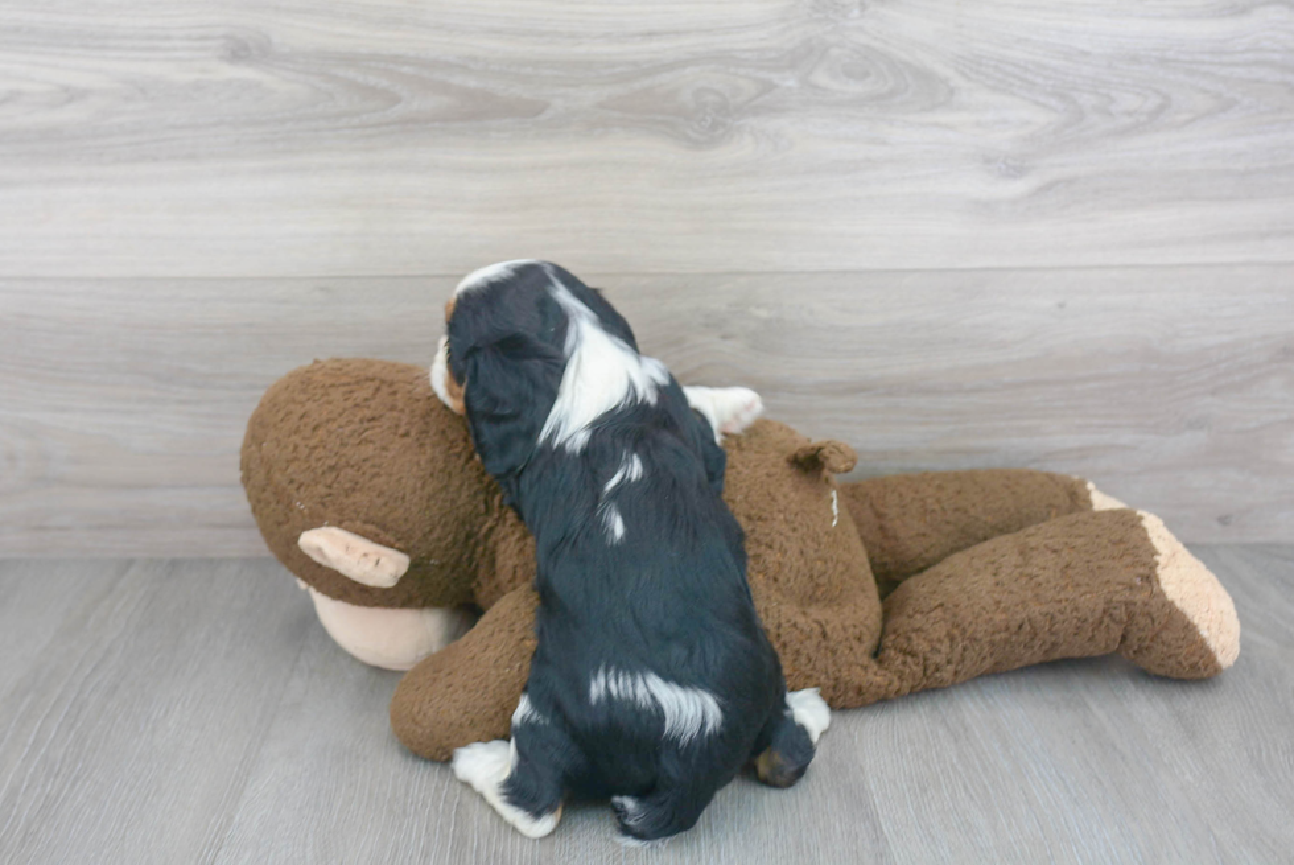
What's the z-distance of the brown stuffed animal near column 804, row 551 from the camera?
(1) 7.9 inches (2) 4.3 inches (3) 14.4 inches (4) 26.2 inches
(4)
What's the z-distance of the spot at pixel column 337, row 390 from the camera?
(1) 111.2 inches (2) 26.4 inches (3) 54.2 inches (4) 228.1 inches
(2)
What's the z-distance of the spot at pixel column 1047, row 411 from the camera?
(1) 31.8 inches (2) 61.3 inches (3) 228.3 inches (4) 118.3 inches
(1)
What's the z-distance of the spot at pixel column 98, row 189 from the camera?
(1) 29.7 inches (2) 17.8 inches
(1)
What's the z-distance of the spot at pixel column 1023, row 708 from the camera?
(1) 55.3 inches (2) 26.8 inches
(2)
